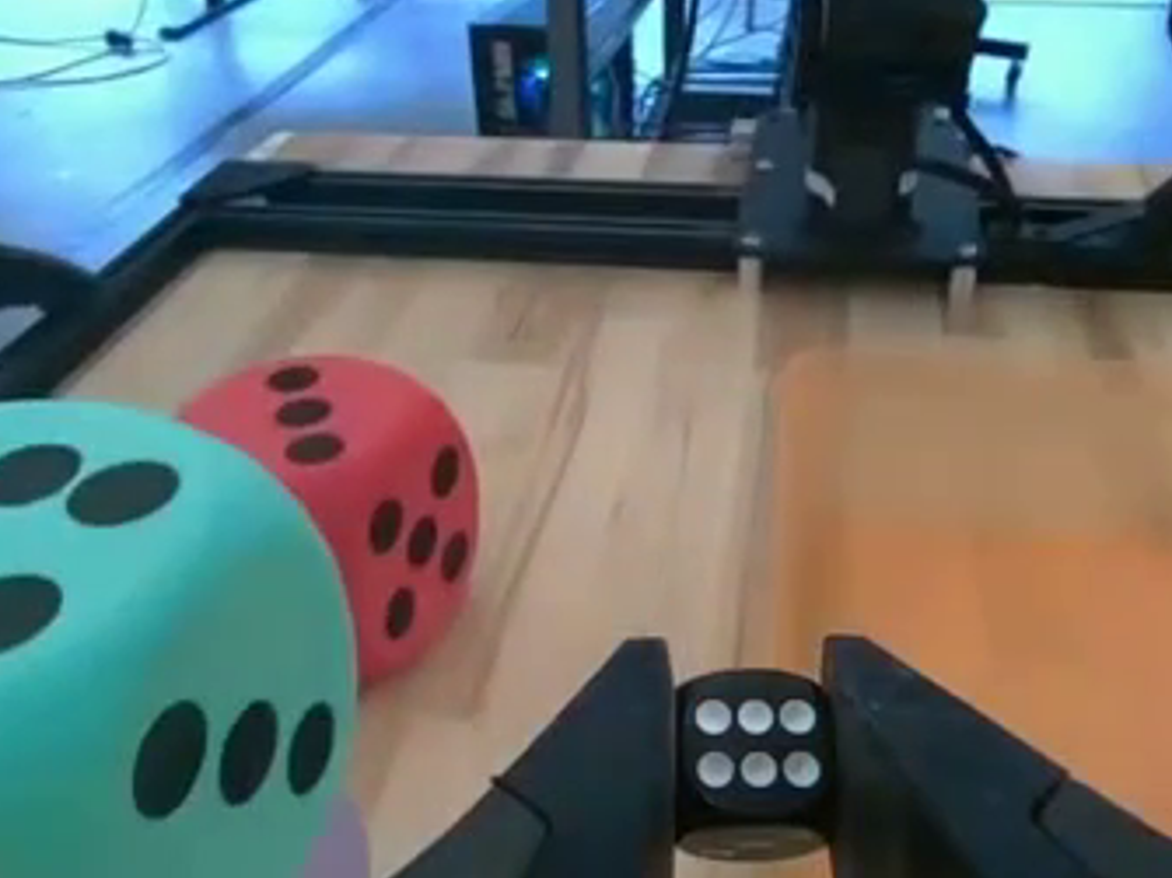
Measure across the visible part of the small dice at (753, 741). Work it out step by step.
Real span ≈ 1.6 cm
Opposite edges: (753, 669), (753, 858)
Apparent span = 858 - 669 = 189 px
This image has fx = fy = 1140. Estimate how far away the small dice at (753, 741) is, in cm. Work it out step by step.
Depth = focal length · real span / apparent span = 1140 · 1.6 / 189 = 9.7 cm
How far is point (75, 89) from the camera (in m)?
3.631
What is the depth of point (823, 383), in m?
0.505
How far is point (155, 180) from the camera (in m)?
2.966
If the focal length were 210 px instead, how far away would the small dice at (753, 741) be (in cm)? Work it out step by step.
Depth = focal length · real span / apparent span = 210 · 1.6 / 189 = 1.8 cm
